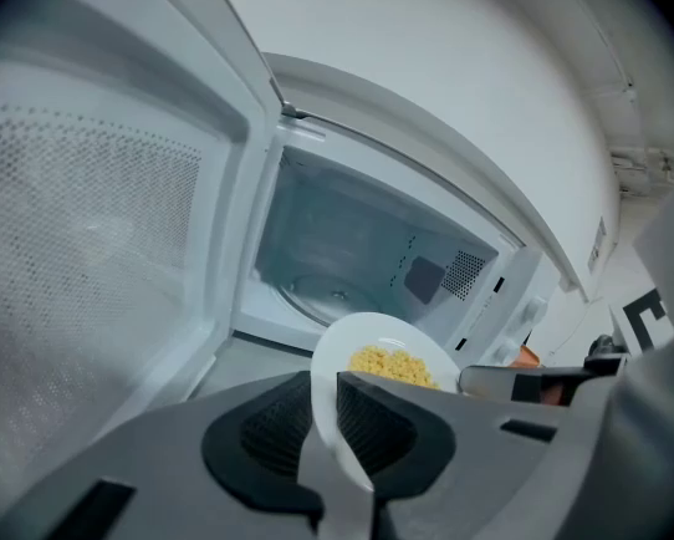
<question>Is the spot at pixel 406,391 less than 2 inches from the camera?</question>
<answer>No</answer>
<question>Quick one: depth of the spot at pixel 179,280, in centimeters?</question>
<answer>~9.7 centimeters</answer>
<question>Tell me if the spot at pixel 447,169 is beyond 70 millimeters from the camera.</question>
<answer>Yes</answer>
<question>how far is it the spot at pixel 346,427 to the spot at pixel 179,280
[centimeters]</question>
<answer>~13.9 centimeters</answer>
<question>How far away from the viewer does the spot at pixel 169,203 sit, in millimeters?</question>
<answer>~72 millimeters</answer>
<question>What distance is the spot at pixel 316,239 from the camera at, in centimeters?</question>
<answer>~44.5 centimeters</answer>
